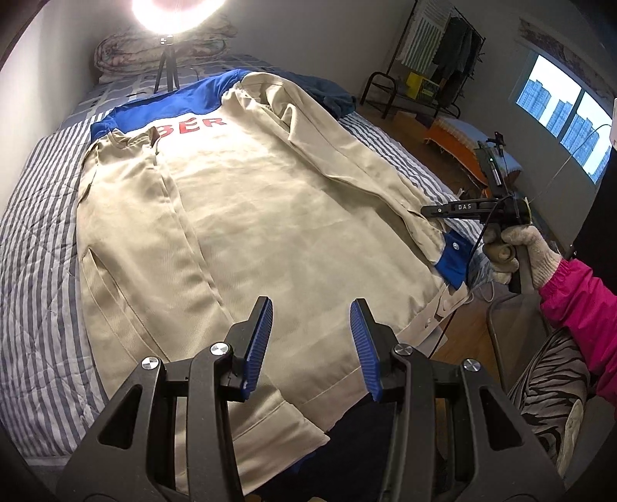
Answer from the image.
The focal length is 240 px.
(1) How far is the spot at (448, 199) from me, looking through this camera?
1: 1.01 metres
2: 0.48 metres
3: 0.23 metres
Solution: 2: 0.48 metres
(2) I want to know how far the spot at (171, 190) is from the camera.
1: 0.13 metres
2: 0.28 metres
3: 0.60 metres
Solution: 2: 0.28 metres
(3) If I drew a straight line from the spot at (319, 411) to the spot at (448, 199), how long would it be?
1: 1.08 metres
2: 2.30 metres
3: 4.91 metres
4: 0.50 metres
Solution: 4: 0.50 metres
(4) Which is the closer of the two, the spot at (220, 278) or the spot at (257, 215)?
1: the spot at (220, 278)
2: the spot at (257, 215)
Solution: 1: the spot at (220, 278)
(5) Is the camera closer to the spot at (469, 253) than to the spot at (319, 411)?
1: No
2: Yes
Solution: 1: No
